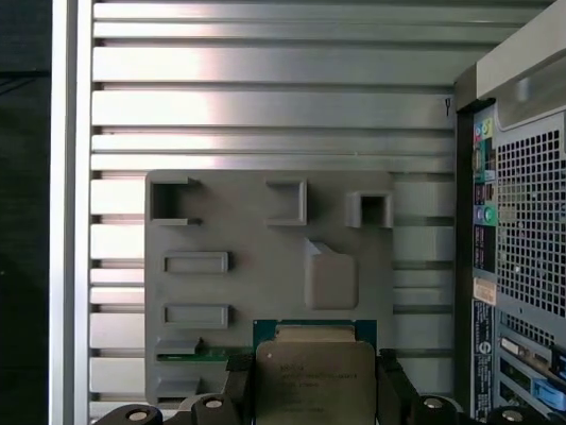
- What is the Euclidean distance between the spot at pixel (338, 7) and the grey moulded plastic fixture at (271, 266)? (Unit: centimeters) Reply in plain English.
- Straight-line distance, the spot at pixel (338, 7) to the grey moulded plastic fixture at (271, 266): 24.0 centimeters.
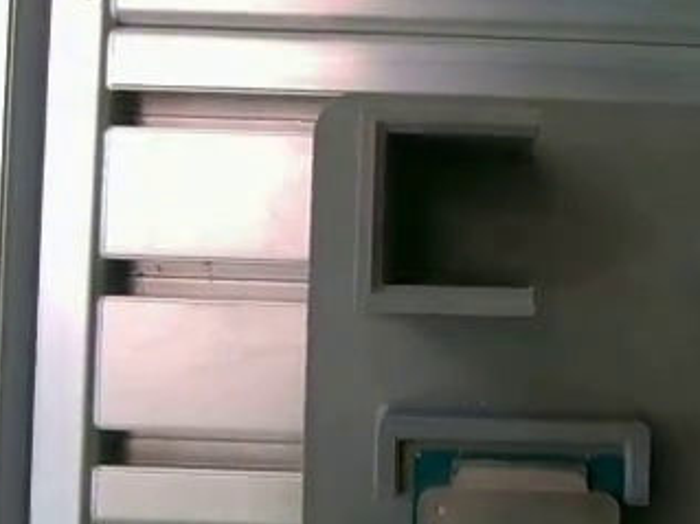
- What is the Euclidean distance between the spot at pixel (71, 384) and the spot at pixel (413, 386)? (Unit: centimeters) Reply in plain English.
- Straight-line distance, the spot at pixel (71, 384) to the spot at pixel (413, 386): 8.1 centimeters.
